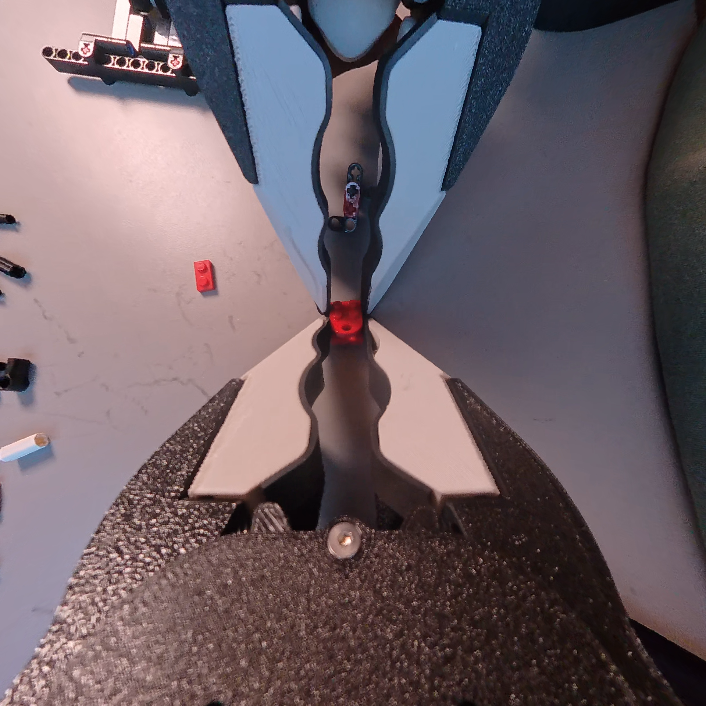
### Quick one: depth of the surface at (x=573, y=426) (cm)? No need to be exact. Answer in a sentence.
From where the picture was taken, the surface at (x=573, y=426) is about 15 cm away.

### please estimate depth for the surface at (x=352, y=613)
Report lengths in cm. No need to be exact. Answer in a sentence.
Seen from the camera, the surface at (x=352, y=613) lies at a depth of 4 cm.

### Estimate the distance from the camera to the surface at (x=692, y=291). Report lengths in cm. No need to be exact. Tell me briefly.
The camera depth at the surface at (x=692, y=291) is 14 cm.

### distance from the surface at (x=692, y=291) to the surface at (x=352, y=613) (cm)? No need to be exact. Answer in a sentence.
The segment joining the surface at (x=692, y=291) and the surface at (x=352, y=613) has a length of 20 cm.

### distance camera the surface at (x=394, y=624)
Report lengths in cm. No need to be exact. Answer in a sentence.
In camera coordinates, the surface at (x=394, y=624) has a depth of 4 cm.

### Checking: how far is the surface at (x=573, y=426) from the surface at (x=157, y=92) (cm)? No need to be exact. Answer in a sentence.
A straight line from the surface at (x=573, y=426) to the surface at (x=157, y=92) would be 30 cm long.

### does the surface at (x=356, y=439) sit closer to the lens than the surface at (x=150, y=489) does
No

